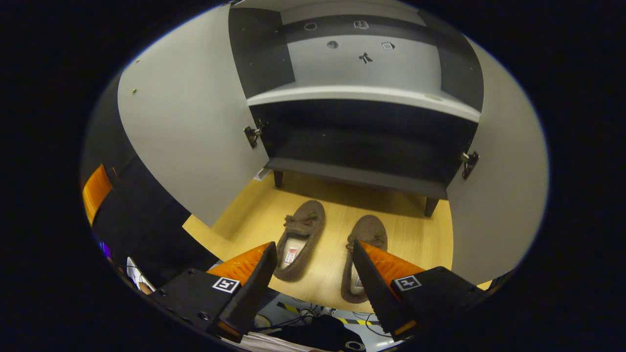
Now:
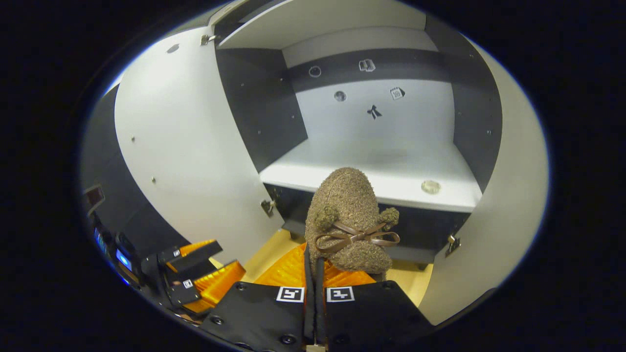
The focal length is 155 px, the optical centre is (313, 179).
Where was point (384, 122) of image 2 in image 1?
[374, 68]
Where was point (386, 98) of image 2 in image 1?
[377, 48]
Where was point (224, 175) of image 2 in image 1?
[210, 93]
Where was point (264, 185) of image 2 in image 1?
[250, 109]
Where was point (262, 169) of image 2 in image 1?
[250, 96]
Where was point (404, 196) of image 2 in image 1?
[412, 97]
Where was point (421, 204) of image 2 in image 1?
[431, 104]
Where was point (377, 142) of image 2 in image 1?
[368, 84]
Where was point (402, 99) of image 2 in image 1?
[392, 51]
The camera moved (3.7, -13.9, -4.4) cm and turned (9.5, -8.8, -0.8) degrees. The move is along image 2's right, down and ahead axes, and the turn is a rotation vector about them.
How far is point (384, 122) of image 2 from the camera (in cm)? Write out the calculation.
Match in image 1: (374, 68)
Lens distortion: too large to triangulate
Depth ≈ 40.0 cm
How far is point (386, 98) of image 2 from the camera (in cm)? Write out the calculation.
Match in image 1: (377, 48)
Lens distortion: too large to triangulate
Depth ≈ 34.9 cm
